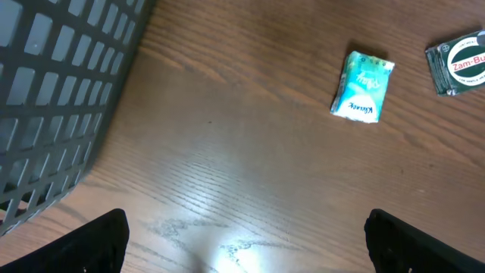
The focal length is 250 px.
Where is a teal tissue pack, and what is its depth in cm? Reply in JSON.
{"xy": [366, 73], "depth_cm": 28.2}
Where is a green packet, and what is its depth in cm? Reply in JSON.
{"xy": [455, 57], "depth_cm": 28.5}
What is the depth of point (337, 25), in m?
0.31
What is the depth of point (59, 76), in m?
0.19
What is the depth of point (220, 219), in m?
0.34
